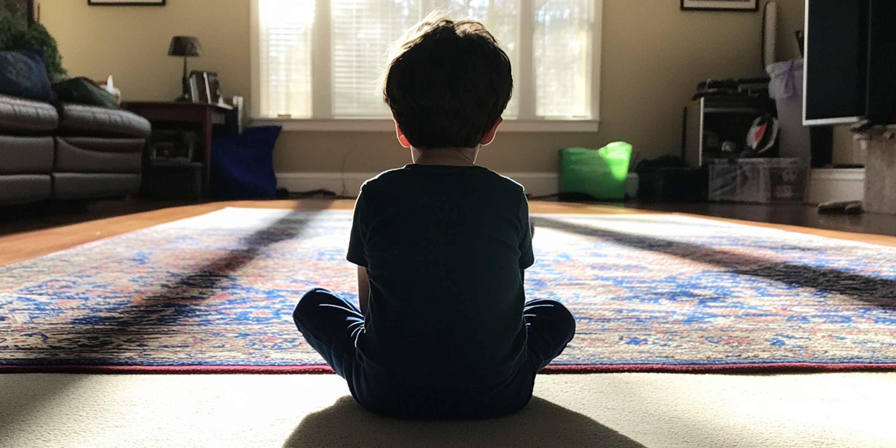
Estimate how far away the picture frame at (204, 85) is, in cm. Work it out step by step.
Edges: (204, 71), (204, 103)
Actual size ~ 21.0 cm
Size in pixels = 103 - 71 = 32 px
Focal length ~ 720 px
Depth = focal length * actual size / size in pixels = 720 * 21.0 / 32 = 472.5 cm
